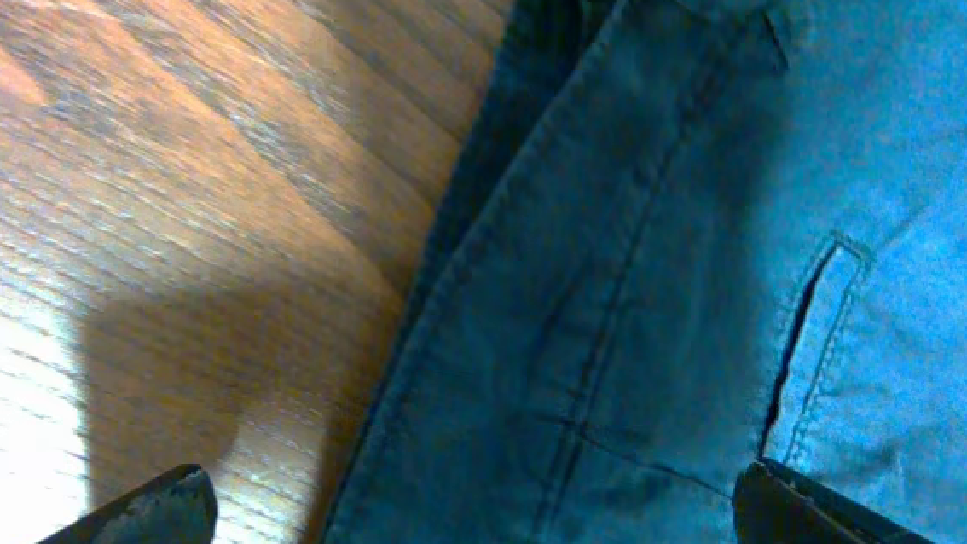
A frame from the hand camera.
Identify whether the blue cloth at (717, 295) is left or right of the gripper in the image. right
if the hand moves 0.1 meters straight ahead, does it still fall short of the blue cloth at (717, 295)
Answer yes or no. no
